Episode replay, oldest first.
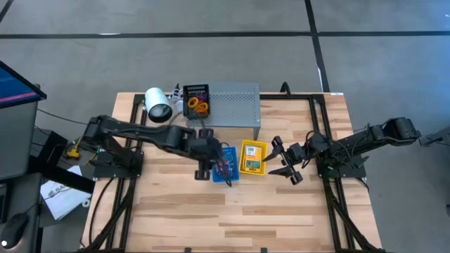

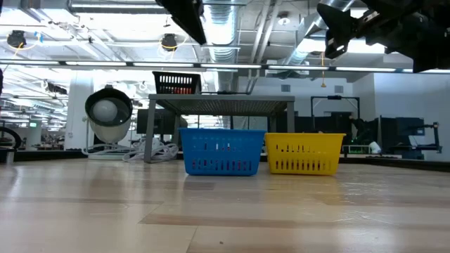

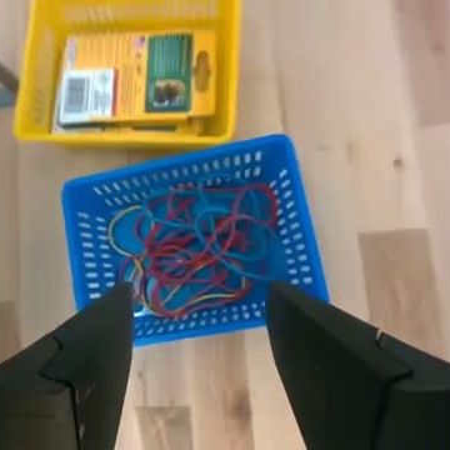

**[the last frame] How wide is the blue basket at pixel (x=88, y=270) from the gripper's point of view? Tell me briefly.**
Just about 6.0 inches.

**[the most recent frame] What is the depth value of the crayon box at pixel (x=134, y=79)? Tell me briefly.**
Close to 11.7 inches.

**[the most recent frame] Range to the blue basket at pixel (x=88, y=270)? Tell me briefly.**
I'd say 10.8 inches.

